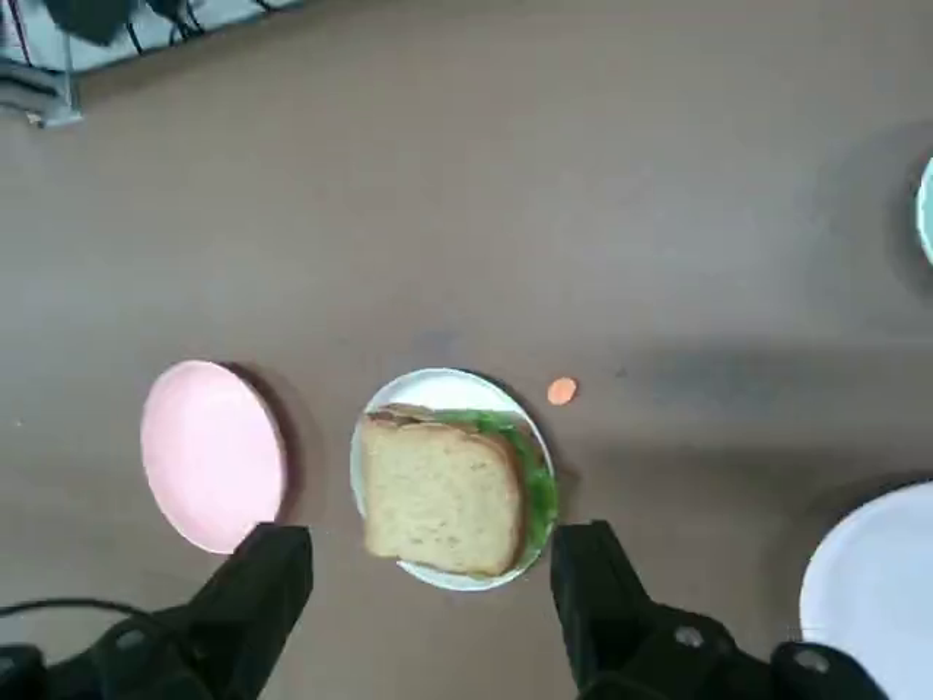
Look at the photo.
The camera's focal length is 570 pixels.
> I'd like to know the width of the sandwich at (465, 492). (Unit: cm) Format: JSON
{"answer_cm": 15.1}
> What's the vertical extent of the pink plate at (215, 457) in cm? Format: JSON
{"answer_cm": 2.4}
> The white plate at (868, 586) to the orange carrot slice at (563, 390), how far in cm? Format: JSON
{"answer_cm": 22.8}
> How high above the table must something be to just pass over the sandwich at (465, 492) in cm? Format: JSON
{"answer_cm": 7.0}
